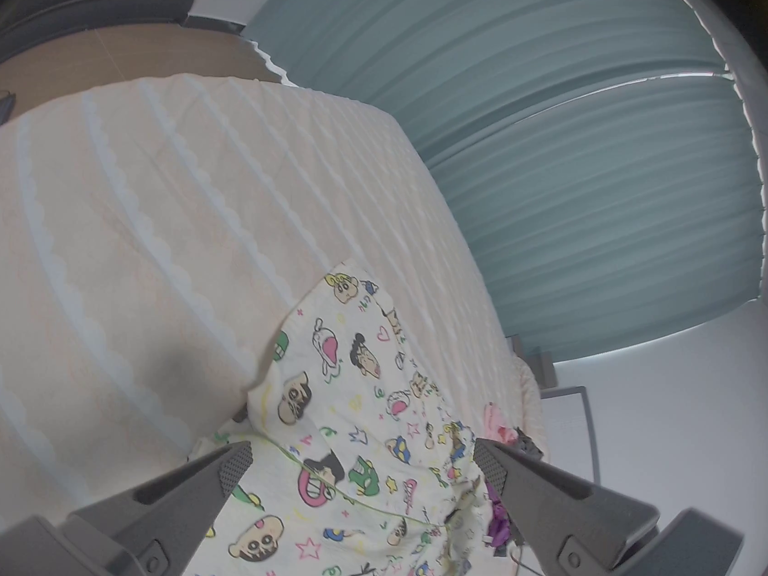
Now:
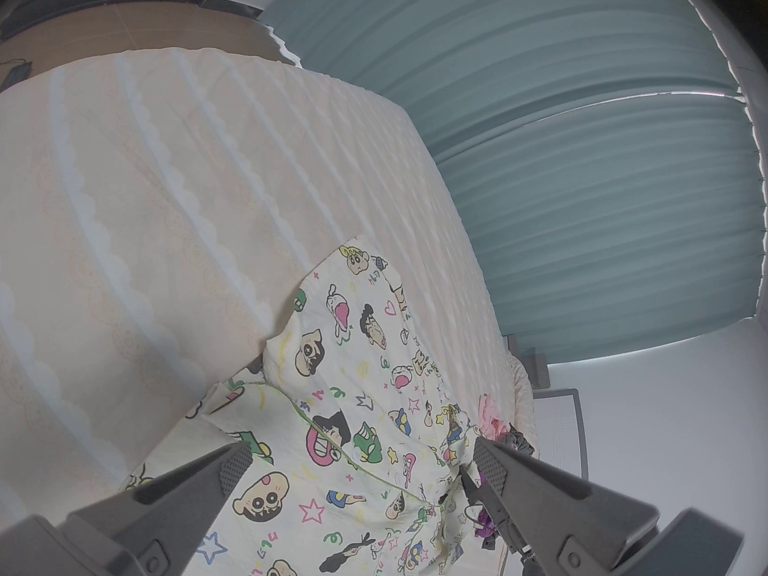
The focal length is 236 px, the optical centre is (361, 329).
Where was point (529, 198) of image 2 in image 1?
[526, 197]
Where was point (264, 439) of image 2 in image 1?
[253, 489]
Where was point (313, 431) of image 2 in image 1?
[305, 473]
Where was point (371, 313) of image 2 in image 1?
[363, 342]
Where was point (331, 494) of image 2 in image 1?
[328, 531]
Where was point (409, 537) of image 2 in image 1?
[414, 559]
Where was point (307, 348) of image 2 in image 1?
[292, 392]
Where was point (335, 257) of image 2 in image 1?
[321, 288]
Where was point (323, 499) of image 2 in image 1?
[319, 536]
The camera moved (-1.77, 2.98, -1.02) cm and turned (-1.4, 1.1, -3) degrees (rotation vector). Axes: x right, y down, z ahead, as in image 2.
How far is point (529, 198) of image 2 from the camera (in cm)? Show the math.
In image 1: (526, 197)
Lens distortion: too large to triangulate
Estimated depth ≈ 104.0 cm
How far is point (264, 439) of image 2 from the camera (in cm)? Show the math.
In image 1: (253, 489)
Lens distortion: too large to triangulate
Estimated depth ≈ 16.5 cm
